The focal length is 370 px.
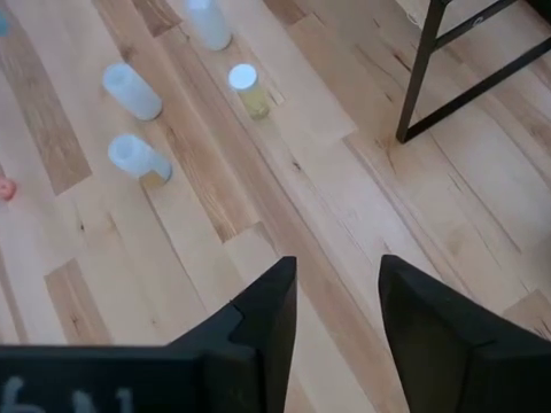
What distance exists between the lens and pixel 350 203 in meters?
0.355

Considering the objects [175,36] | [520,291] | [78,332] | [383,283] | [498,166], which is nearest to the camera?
[383,283]

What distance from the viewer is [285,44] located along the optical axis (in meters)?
0.417

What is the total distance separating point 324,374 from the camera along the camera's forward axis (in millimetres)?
319

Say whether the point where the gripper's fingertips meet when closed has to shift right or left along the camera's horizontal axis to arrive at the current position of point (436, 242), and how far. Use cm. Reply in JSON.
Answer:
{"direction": "right", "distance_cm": 12.9}

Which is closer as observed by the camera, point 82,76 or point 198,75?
point 198,75

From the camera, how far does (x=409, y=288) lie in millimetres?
80

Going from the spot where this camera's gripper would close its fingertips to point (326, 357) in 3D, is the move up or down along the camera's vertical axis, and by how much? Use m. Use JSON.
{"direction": "down", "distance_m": 0.113}

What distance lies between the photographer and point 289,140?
0.385 meters

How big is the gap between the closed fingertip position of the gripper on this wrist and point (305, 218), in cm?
25.2

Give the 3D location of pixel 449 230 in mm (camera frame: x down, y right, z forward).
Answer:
(22, 160, 330)

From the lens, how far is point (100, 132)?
432 mm

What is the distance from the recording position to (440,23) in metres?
0.209

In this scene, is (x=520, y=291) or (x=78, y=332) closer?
(x=520, y=291)

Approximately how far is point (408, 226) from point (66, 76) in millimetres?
431

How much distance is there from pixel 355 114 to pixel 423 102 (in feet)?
0.228

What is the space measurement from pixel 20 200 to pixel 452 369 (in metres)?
0.481

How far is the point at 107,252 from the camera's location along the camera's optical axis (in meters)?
0.390

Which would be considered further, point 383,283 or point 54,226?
point 54,226

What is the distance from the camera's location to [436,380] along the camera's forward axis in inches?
2.66

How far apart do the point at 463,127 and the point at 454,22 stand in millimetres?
151

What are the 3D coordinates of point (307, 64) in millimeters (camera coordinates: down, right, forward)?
(-155, 35, 405)

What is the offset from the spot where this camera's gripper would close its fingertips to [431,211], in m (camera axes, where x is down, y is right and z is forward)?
(-0.015, 0.127, 0.230)

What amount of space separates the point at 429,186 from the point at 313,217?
0.376ft

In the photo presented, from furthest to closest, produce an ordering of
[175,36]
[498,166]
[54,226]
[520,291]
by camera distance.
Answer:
[175,36] → [54,226] → [498,166] → [520,291]

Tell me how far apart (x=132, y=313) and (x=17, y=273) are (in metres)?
0.138

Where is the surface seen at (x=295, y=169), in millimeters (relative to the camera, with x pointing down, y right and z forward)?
(-37, 21, 375)
